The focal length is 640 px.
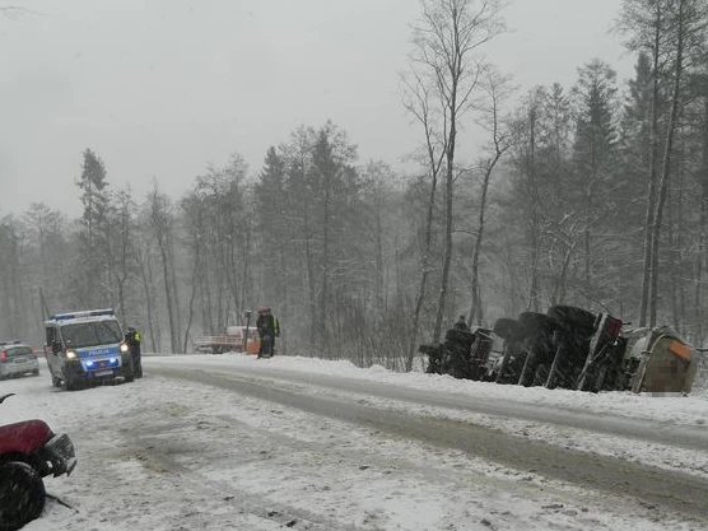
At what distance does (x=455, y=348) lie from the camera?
53.9 feet

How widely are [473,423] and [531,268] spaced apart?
30869 millimetres

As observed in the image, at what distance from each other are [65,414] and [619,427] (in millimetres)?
10775

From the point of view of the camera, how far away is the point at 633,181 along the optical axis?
3391 cm

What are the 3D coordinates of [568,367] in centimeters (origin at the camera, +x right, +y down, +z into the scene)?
(432, 206, 1325)

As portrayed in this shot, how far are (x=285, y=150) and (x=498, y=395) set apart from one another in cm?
3874

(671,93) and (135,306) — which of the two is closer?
(671,93)

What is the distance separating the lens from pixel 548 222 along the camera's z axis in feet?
111

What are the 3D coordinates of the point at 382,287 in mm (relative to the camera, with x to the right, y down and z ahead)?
(2467, 1906, 56672)

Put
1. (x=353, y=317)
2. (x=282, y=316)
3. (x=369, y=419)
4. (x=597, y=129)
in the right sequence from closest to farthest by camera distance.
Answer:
(x=369, y=419)
(x=353, y=317)
(x=597, y=129)
(x=282, y=316)

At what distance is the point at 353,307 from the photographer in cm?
2485

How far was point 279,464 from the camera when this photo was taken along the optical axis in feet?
24.3

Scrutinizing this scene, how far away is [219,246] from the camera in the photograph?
56.7m

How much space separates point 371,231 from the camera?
53354 mm

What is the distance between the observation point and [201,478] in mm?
7028

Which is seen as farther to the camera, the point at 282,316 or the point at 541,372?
the point at 282,316

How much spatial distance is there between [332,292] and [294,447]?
38122 millimetres

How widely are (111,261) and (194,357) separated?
23.1 metres

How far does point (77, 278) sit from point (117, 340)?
36641 millimetres

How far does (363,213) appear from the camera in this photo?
51.3m

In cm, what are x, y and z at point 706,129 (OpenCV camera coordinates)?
(1473, -572, 2784)

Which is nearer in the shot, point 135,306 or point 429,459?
point 429,459

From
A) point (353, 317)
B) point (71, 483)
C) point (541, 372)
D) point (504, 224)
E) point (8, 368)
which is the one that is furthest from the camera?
point (504, 224)
